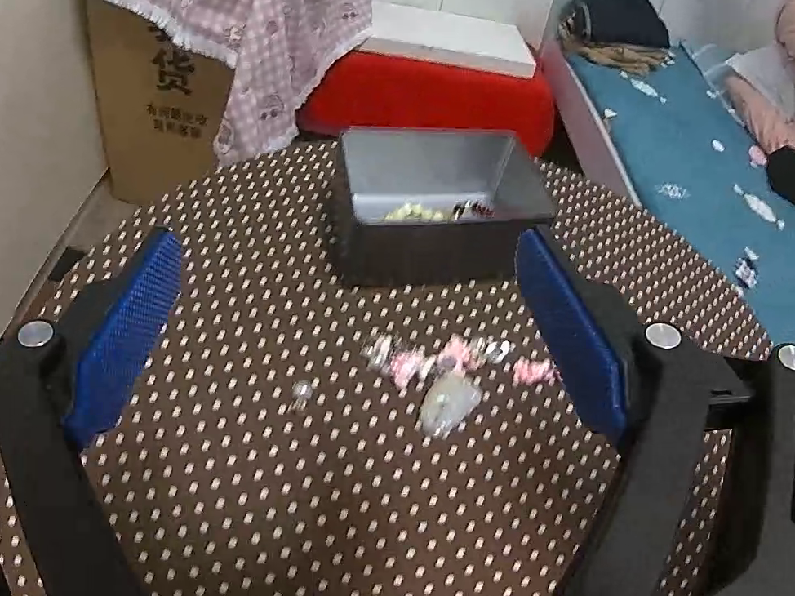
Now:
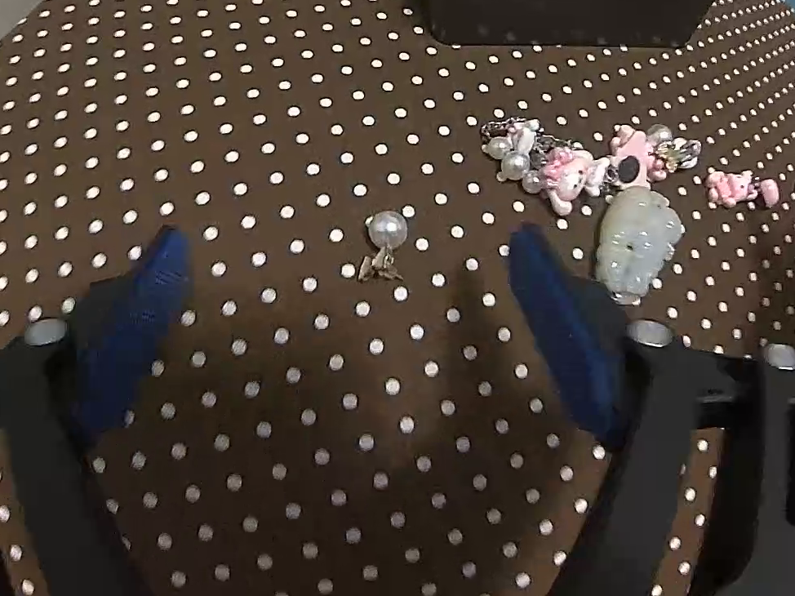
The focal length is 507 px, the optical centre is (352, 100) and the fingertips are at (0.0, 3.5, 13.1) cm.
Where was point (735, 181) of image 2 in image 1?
[535, 367]
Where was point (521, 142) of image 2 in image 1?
[382, 348]
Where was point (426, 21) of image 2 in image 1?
[339, 273]
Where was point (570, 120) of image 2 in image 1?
[420, 334]
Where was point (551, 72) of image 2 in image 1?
[414, 303]
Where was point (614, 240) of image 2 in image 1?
[431, 402]
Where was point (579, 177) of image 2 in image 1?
[413, 369]
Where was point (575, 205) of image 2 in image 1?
[410, 384]
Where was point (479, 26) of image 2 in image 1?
[369, 279]
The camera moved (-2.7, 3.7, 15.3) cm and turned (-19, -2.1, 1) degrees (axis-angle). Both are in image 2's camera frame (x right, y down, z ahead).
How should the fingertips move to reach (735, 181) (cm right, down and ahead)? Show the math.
Same point in image 1: (535, 367)
Lens distortion: too large to triangulate
Depth by eye ≈ 16.2 cm
Right of the camera ≈ 15.7 cm
Down from the camera ≈ 3.3 cm
Offset = (right, down, depth) − fingertips = (15.7, 3.3, 16.2) − (0.0, 3.5, 13.1) = (15.7, -0.2, 3.1) cm
Between the fingers? no
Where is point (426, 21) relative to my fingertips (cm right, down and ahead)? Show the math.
Same point in image 1: (339, 273)
Lens distortion: too large to triangulate
Depth by eye ≈ 20.9 cm
Right of the camera = (x − centre x) × depth / focal length = (426 − 352) × 20.9 / 507 = 3.1 cm
Down from the camera = (y − centre y) × depth / focal length = (21 − 100) × 20.9 / 507 = -3.3 cm
Offset = (right, down, depth) − fingertips = (3.1, -3.3, 20.9) − (0.0, 3.5, 13.1) = (3.1, -6.8, 7.8) cm
Between the fingers? no
